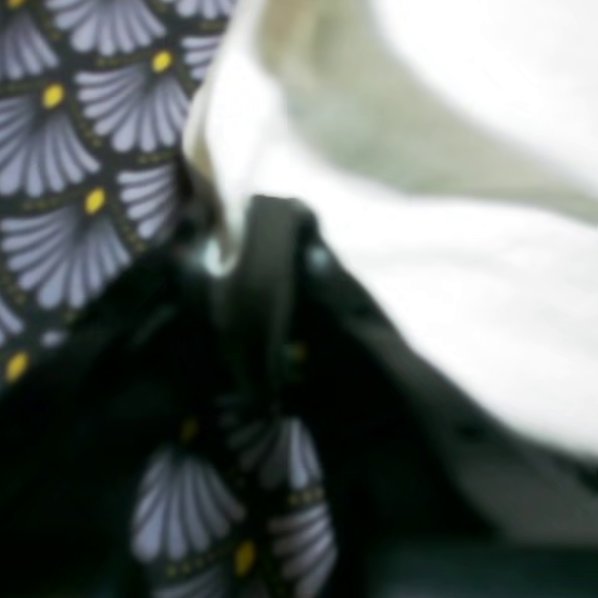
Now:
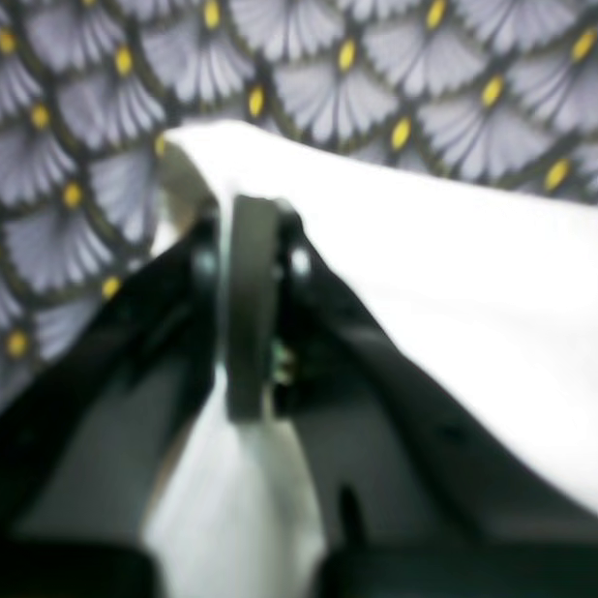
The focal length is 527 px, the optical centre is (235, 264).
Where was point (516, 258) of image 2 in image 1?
[467, 91]
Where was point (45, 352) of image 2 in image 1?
out of view
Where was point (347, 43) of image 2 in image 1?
out of view
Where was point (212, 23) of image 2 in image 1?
out of view
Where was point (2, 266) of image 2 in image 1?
out of view
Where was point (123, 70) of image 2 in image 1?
out of view
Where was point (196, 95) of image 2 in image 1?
out of view
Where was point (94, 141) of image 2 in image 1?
out of view
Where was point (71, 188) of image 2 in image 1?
out of view
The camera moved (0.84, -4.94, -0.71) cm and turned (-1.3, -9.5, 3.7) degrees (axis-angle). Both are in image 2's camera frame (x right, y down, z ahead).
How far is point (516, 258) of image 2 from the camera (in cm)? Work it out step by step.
Same point in image 1: (467, 91)
Lens distortion: small
Corrected for the turn = (467, 91) rotated by (1.3, 9.5, -3.7) degrees = (569, 42)
Shift in y = 42 − 258 = -216 px
Pixels from centre = 42 − 264 = -222 px
Depth = (focal length × move down − pixels from centre × move ahead) / shift = (527 × (-4.94) − (-222) × (-0.71)) / (-216) = (-2603.38 − 157.62) / (-216) = -2761 / (-216) = 12.8 cm
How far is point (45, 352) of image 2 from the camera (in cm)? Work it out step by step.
Same point in image 1: out of view, so can't triangulate
Depth ≈ 13.6 cm
